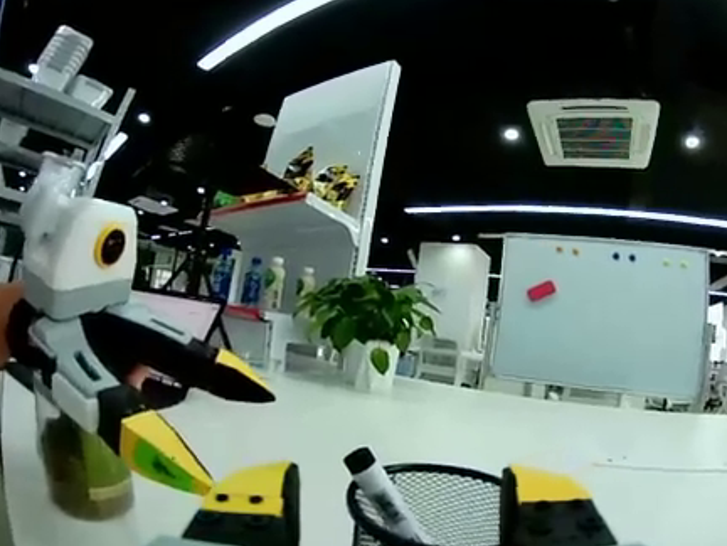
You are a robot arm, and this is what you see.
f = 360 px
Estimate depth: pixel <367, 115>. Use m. 1.40 m
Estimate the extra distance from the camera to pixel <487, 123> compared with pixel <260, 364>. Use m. 2.17 m
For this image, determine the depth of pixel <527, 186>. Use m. 3.97 m
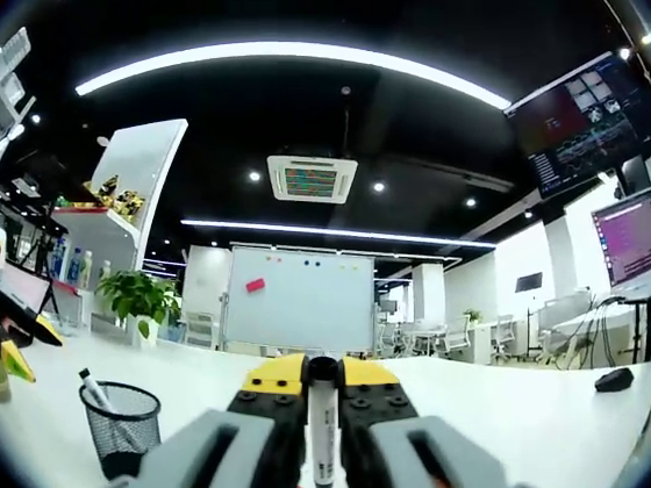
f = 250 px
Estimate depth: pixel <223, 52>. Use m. 1.25 m
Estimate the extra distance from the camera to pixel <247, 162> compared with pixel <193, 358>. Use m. 2.47 m
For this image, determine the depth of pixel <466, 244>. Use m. 4.97 m
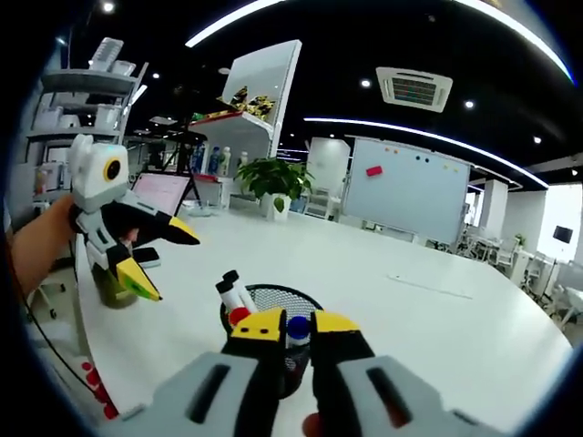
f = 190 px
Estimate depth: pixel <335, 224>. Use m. 1.09 m
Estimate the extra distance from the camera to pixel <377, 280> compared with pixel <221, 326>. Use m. 0.23 m
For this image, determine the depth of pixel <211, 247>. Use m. 0.47 m
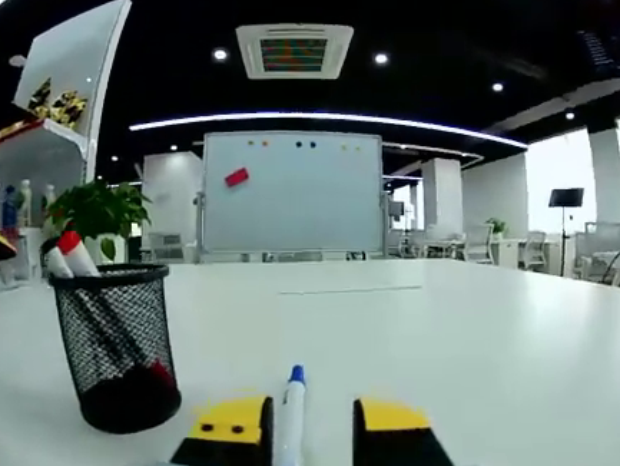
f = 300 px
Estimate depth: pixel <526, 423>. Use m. 0.12 m
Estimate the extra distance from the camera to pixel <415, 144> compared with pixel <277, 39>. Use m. 3.49 m
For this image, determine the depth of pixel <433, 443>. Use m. 0.06 m
